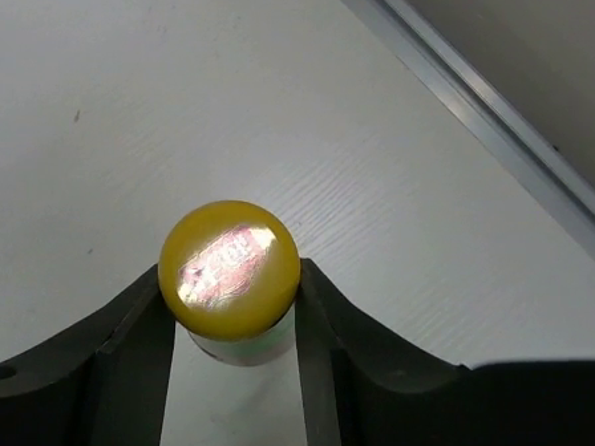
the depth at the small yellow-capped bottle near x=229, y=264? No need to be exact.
The small yellow-capped bottle near x=229, y=264 sits about 12 cm away.
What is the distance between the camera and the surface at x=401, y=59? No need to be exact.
Around 35 cm.
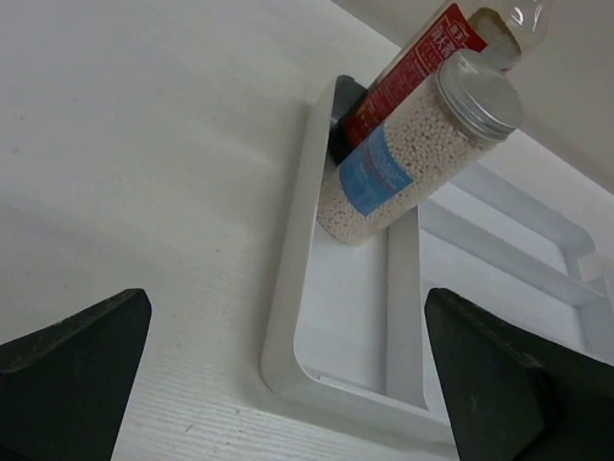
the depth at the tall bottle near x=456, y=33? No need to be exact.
The tall bottle near x=456, y=33 sits about 30 cm away.
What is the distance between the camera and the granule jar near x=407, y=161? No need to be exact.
Around 30 cm.
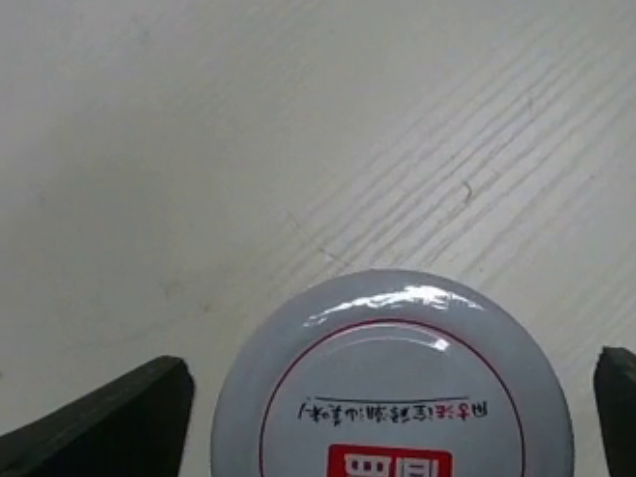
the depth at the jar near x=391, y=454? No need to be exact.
The jar near x=391, y=454 sits about 12 cm away.
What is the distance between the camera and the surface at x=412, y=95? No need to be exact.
Around 23 cm.
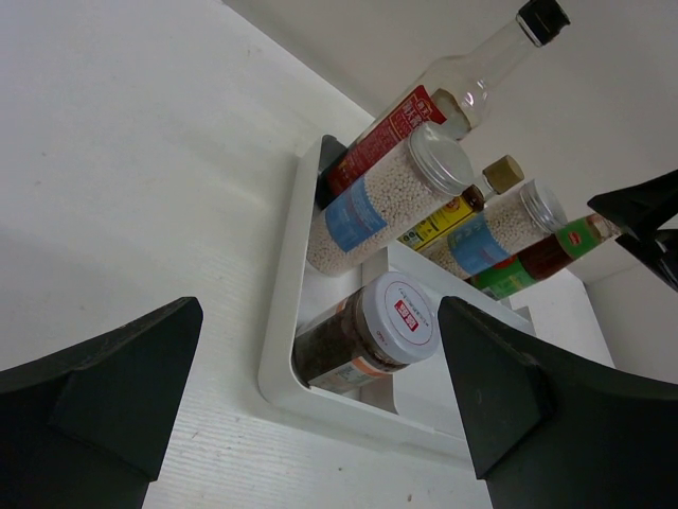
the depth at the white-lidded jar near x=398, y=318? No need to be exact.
The white-lidded jar near x=398, y=318 sits about 26 cm away.
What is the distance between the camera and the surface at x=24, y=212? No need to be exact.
Around 24 cm.
